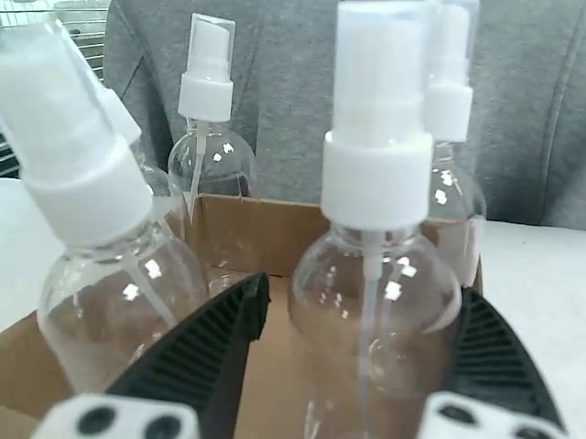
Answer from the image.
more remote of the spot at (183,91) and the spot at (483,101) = The spot at (483,101)
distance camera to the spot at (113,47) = 38 cm
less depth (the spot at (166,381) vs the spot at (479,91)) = The spot at (166,381)
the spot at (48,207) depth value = 8 cm
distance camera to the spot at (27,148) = 7 cm
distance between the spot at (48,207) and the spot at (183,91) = 11 cm
